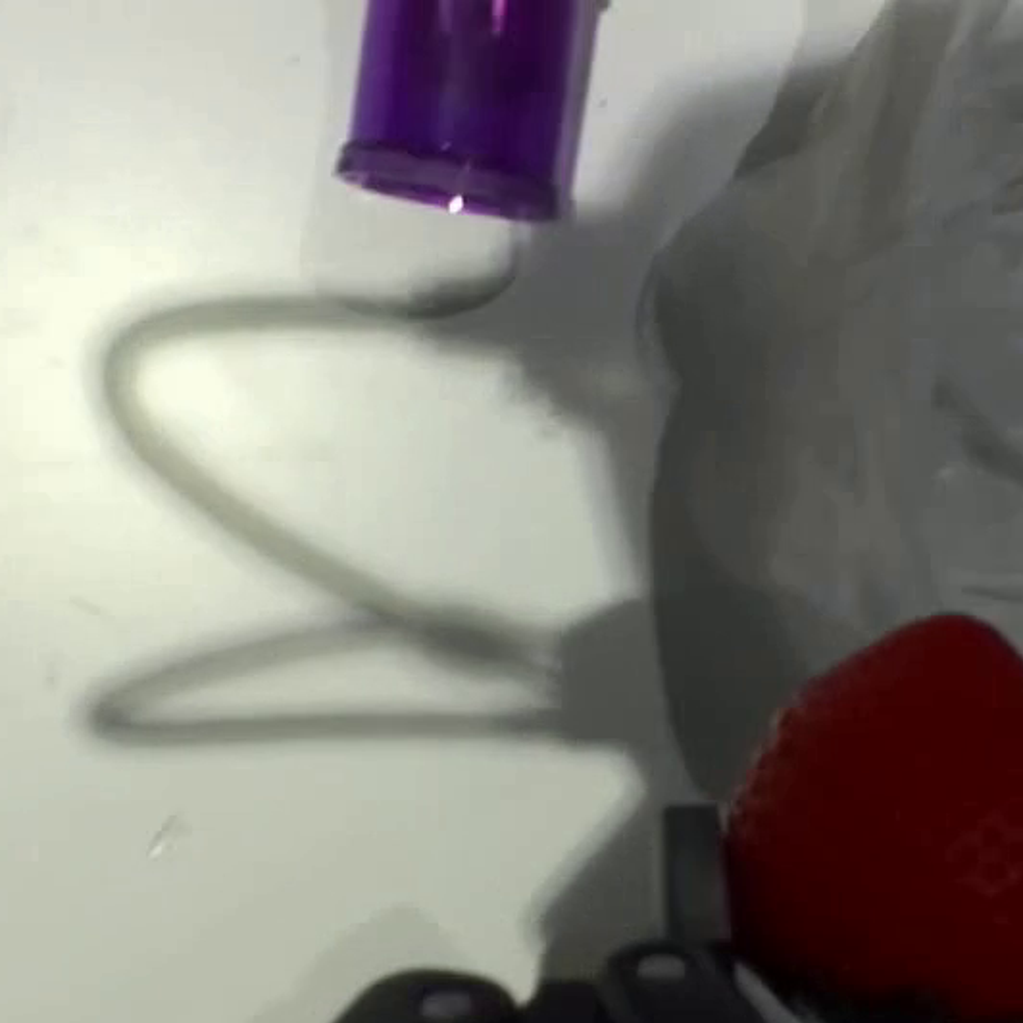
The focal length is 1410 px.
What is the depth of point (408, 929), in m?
0.36
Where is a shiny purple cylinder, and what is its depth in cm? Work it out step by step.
Pixel: (470, 89)
Edge pixels: (360, 77), (580, 114)
Apparent span = √((580 − 360)² + (114 − 77)²) = 223 px
Physical span ≈ 4.5 cm
Depth = focal length × physical span / apparent span = 1410 × 4.5 / 223 = 28.5 cm
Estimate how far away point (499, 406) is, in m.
0.33
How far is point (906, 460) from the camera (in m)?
0.34
